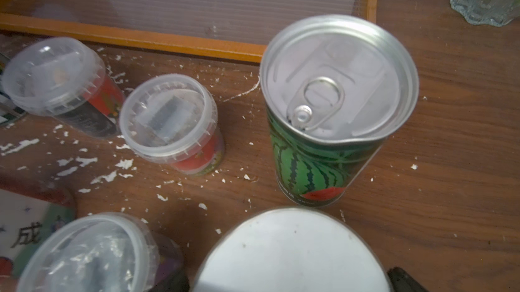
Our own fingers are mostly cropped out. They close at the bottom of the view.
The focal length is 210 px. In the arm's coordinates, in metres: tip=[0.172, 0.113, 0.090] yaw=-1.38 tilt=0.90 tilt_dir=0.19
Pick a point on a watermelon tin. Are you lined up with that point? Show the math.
Watermelon tin: at (338, 77)
Where the gripper would land if it went straight down: (286, 281)
Error right in the picture ≈ 0.025 m
Error up in the picture ≈ 0.084 m
Picture right, in the arm's axes = (cos(yaw), sin(yaw)) = (cos(-1.38), sin(-1.38)) = (0.190, -0.982)
Picture up, in the arm's axes = (-sin(yaw), cos(yaw)) = (0.982, 0.190)
Move = error right * picture right + error up * picture up = 0.025 * (0.190, -0.982) + 0.084 * (0.982, 0.190) = (0.087, -0.009) m
Goal = tip + move = (0.172, 0.113) + (0.087, -0.009) = (0.259, 0.104) m
Length of the move = sqrt(0.087^2 + (-0.009)^2) = 0.087 m
Lined up (within 0.02 m)? 0.087 >= 0.02, so no
